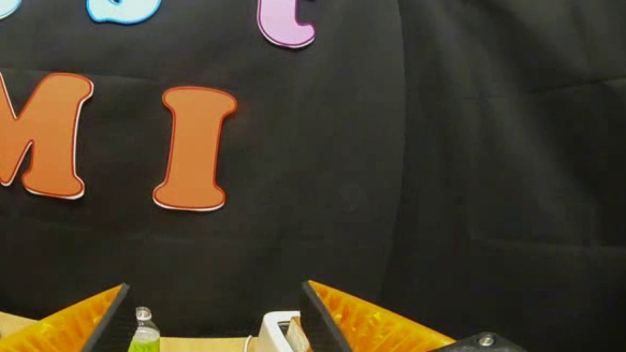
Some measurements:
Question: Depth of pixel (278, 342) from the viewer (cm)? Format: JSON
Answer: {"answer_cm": 51.7}

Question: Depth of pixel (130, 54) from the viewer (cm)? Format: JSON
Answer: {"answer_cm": 64.6}

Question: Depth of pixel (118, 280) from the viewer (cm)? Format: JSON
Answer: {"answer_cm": 67.1}

